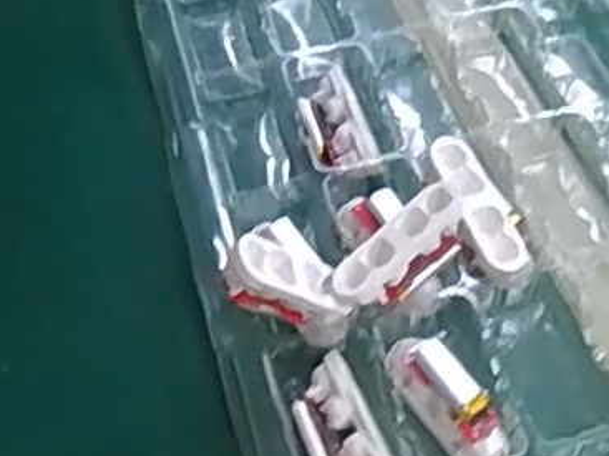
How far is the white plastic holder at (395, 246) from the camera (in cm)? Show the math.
Edge pixels: (340, 303), (460, 202)
Actual span ≈ 6.4 cm
Span in pixels = √((460 − 340)² + (303 − 202)²) = 157 px
Focal length ≈ 940 px
Distance = focal length × actual span / span in pixels = 940 × 6.4 / 157 = 38.3 cm
